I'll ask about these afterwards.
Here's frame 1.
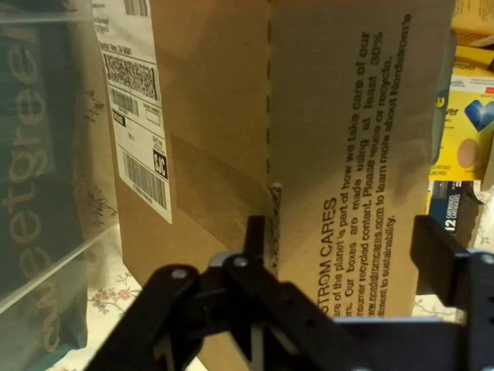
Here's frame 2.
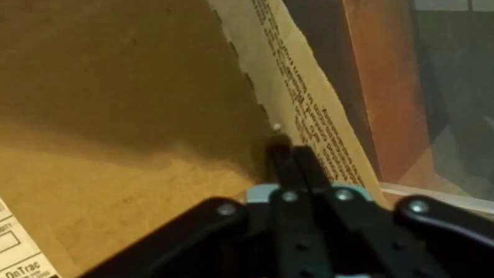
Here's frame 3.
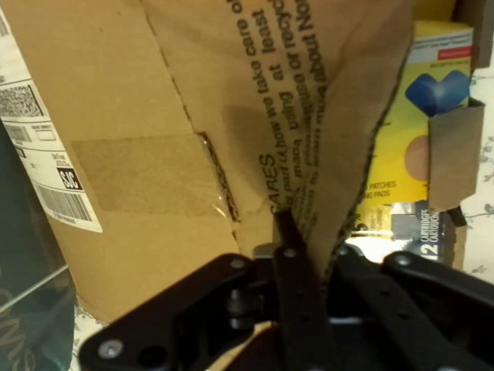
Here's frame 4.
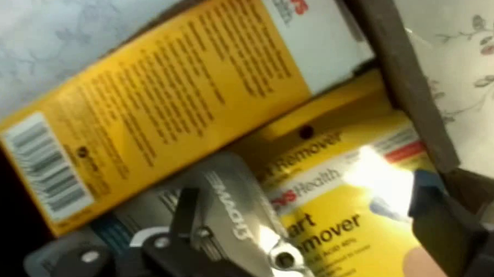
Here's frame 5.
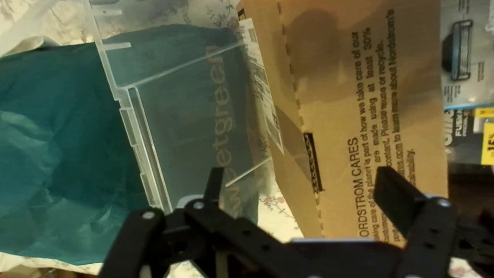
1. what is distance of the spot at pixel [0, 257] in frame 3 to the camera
0.343 metres
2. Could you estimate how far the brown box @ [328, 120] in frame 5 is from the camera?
0.203 metres
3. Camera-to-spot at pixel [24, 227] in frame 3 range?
0.364 metres
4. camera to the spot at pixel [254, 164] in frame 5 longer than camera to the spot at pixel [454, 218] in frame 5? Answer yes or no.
yes
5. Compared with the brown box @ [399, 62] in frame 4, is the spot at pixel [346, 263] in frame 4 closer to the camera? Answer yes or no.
no
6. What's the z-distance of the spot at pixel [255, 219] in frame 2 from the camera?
0.128 metres
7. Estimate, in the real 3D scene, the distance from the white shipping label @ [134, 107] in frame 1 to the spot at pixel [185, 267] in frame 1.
0.192 metres
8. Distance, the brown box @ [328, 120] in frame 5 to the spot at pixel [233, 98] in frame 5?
0.256 metres
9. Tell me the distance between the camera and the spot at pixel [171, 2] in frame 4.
0.241 metres
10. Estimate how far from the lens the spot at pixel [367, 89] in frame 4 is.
0.169 metres
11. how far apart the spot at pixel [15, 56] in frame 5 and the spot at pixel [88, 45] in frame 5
0.071 metres
